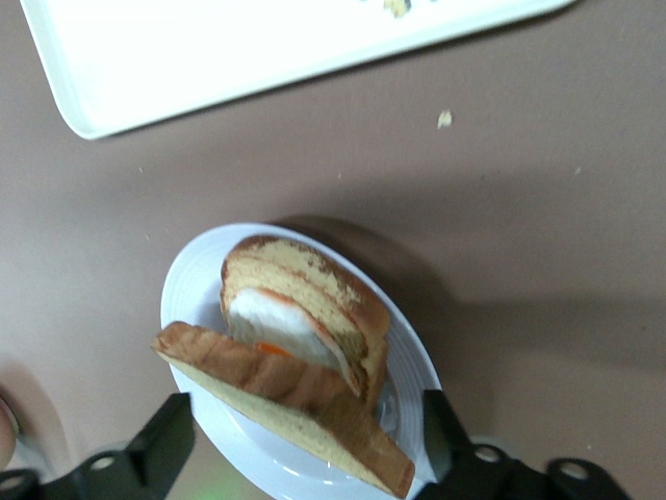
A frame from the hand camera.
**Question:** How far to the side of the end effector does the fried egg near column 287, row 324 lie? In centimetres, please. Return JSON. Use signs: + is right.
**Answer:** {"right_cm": -1.4}

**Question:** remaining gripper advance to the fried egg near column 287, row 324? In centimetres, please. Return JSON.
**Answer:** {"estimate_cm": 4.9}

